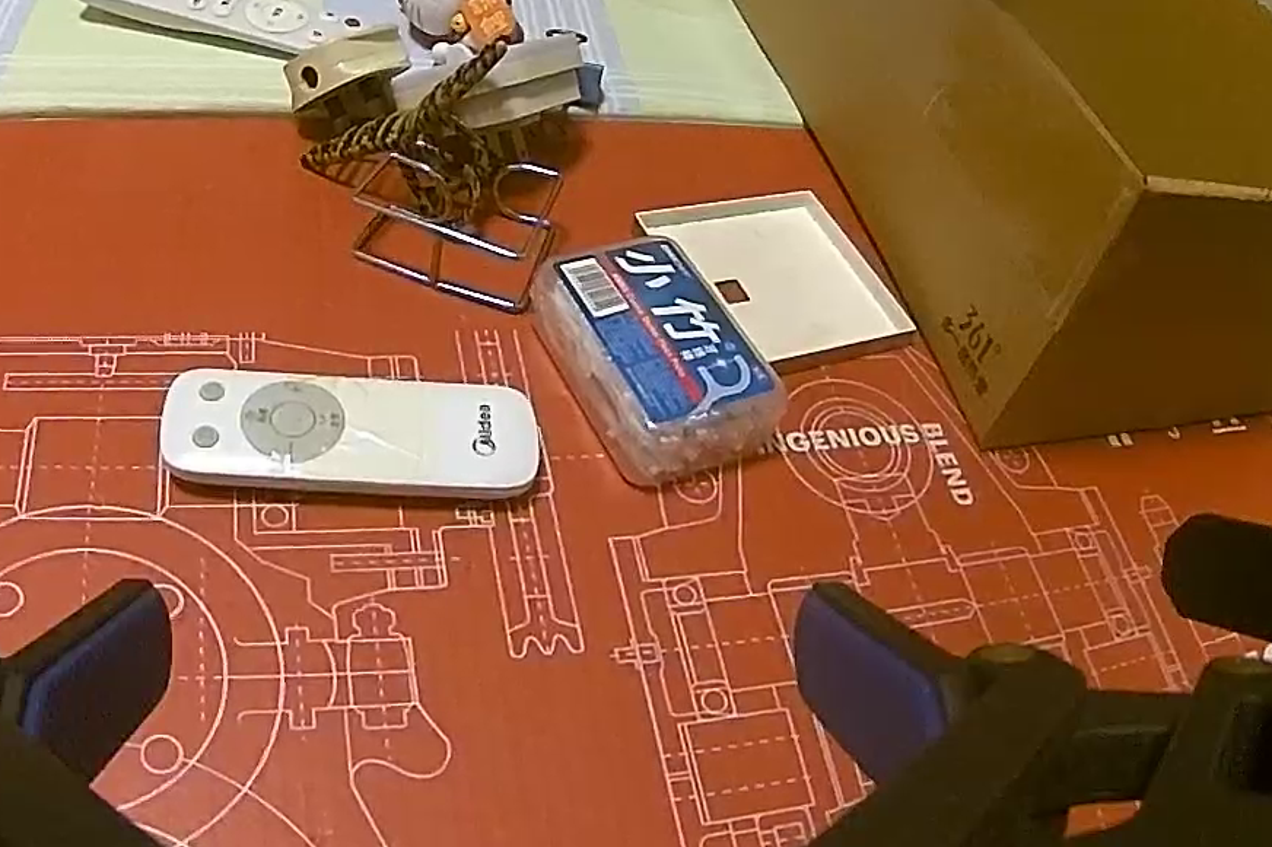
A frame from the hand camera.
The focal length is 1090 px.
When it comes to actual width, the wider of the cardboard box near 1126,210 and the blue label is the cardboard box.
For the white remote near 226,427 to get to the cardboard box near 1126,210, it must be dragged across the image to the right.
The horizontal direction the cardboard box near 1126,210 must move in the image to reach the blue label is left.
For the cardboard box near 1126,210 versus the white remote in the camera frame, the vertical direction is up.
